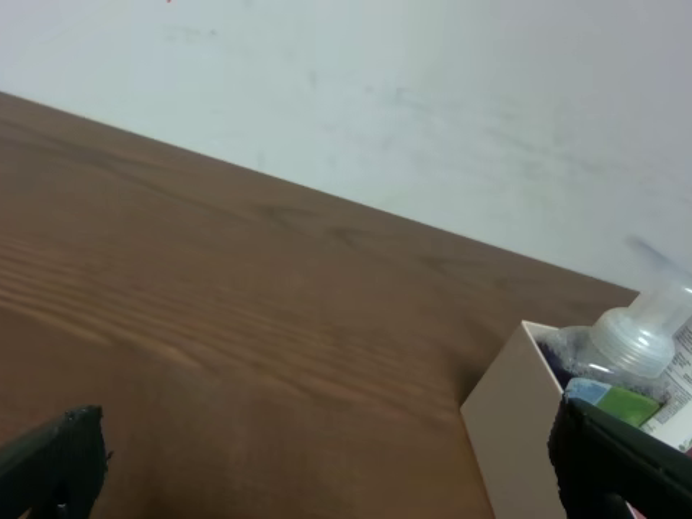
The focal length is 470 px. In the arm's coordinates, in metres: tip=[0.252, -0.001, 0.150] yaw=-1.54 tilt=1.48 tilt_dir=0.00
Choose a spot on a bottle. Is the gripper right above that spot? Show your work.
Bottle: pixel (635, 335)
Spot straight below the gripper: below the picture
Gap right in the picture ≈ 0.200 m
Gap up in the picture ≈ 0.137 m
Picture right, in the arm's axes = (cos(yaw), sin(yaw)) = (cos(-1.54), sin(-1.54)) = (0.031, -1.000)
Picture up, in the arm's axes = (-sin(yaw), cos(yaw)) = (1.000, 0.031)
Move = gap right * picture right + gap up * picture up = 0.200 * (0.031, -1.000) + 0.137 * (1.000, 0.031) = (0.143, -0.196) m
Target = tip + move = (0.252, -0.001) + (0.143, -0.196) = (0.395, -0.197) m
Distance to move = sqrt(0.143^2 + (-0.196)^2) = 0.243 m
Lined up (within 0.02 m)? 0.243 >= 0.02, so no
